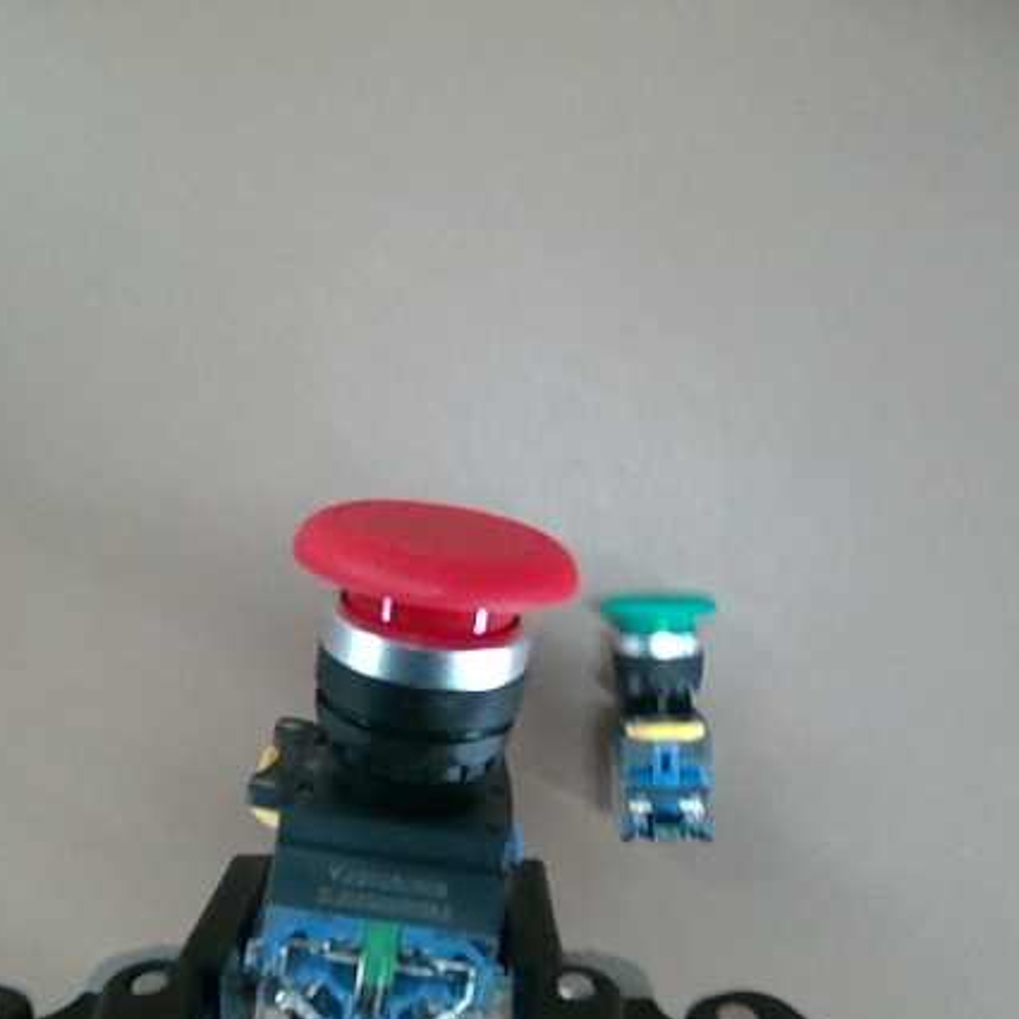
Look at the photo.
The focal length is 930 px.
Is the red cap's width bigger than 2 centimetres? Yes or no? yes
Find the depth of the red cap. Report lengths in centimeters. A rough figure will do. 12 centimetres
